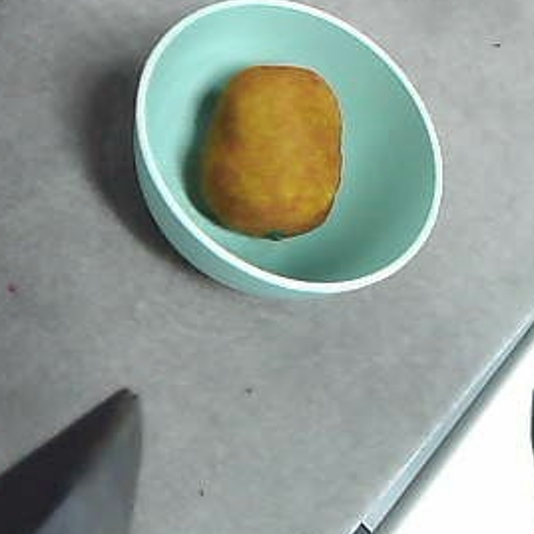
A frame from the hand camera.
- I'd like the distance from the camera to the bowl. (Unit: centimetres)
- Approximately 37.6 cm.
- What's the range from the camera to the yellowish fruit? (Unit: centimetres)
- Approximately 33.6 cm.
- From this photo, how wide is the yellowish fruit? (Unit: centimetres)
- Approximately 5.4 cm.
